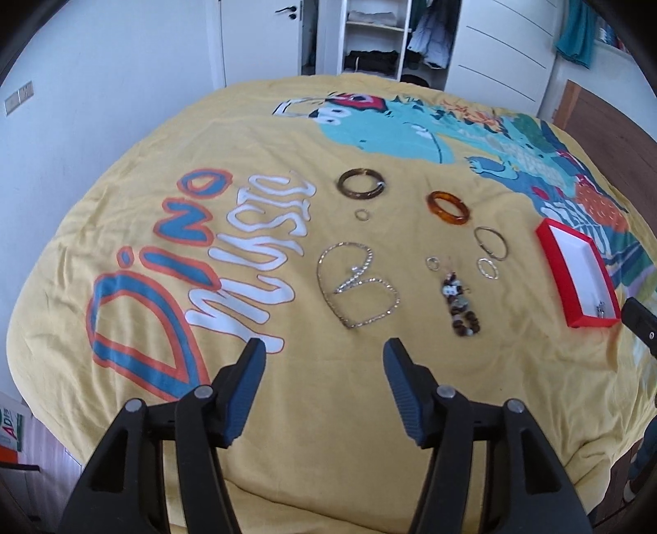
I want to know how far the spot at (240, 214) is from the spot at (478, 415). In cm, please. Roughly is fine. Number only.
33
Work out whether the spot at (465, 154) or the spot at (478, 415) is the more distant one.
spot at (465, 154)
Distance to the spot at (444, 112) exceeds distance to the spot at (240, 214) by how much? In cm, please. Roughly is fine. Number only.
37
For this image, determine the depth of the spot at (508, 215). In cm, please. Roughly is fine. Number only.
37
